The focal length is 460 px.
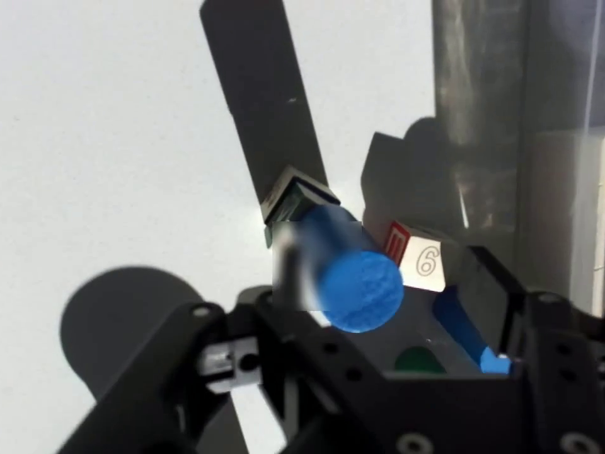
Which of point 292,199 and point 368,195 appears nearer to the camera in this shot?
point 292,199

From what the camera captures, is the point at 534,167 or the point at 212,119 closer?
the point at 212,119

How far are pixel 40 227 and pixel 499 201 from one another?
26.2 centimetres

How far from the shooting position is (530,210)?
276mm

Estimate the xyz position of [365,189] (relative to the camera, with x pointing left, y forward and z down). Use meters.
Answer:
(-0.036, 0.267, -0.022)

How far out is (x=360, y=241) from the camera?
158mm

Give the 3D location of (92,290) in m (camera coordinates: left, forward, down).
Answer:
(0.119, 0.261, 0.036)

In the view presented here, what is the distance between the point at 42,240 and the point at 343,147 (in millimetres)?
172

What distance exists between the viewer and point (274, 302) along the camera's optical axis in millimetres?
121

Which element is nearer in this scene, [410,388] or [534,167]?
[410,388]

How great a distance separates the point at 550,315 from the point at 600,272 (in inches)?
5.11

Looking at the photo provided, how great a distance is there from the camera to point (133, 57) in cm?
22.8

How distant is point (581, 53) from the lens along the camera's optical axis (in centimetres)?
20.8

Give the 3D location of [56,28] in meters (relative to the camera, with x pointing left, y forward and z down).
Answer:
(0.117, 0.219, -0.095)

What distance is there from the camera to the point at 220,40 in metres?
0.231

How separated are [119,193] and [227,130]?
0.220 ft

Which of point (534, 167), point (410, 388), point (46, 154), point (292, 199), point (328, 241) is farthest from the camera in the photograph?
point (534, 167)

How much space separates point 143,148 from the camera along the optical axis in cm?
24.2

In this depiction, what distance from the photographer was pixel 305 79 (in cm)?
24.3

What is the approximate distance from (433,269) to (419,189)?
0.048m

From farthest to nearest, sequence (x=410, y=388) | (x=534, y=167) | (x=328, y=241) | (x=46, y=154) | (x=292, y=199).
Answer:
1. (x=534, y=167)
2. (x=46, y=154)
3. (x=292, y=199)
4. (x=328, y=241)
5. (x=410, y=388)

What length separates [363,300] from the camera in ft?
0.495
